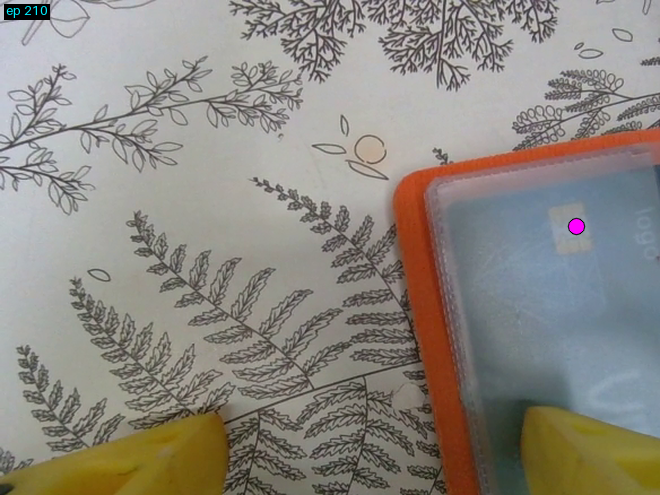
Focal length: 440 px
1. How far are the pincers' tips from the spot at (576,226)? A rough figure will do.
6 cm.
